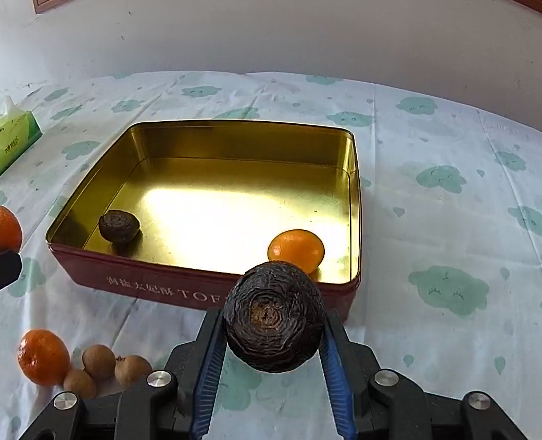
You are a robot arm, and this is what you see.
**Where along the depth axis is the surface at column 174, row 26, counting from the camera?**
Around 609 millimeters.

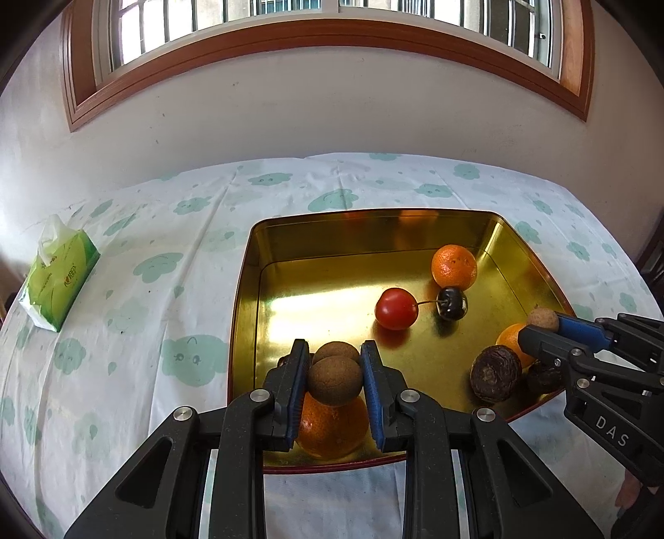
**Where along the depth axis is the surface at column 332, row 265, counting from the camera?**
Around 229 millimeters.

